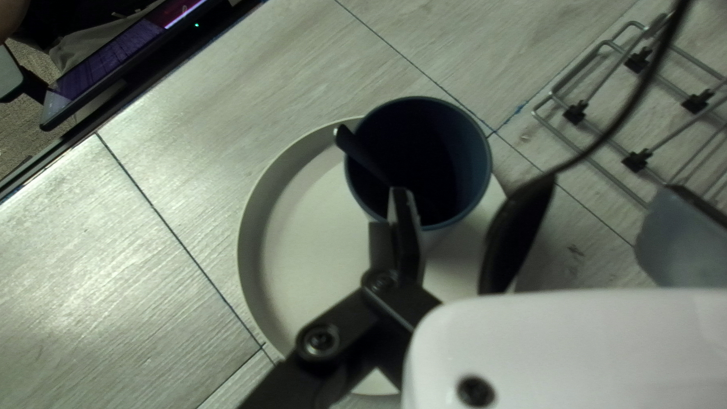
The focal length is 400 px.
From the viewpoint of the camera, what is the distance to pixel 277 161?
0.395 m

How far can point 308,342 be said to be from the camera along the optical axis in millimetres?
98

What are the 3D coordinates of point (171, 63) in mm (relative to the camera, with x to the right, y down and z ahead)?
(-217, -161, 474)

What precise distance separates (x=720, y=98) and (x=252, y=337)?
1.646 feet

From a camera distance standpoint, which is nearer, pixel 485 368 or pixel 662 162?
pixel 485 368

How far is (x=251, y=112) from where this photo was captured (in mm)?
443

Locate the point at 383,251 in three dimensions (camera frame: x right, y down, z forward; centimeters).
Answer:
(0.7, 1.5, 12.6)

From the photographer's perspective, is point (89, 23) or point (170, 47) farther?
point (89, 23)

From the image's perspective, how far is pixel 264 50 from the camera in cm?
46.7

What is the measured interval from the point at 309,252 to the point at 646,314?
32.3 cm

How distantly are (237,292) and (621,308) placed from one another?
34.8 cm

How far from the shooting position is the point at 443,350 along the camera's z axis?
7.5cm

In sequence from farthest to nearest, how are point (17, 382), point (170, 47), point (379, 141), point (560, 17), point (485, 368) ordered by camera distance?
point (170, 47) → point (560, 17) → point (17, 382) → point (379, 141) → point (485, 368)

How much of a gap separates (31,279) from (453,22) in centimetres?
51.3

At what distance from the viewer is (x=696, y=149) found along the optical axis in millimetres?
386

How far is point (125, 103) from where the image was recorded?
18.08 inches

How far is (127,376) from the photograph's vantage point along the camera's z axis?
36.6cm
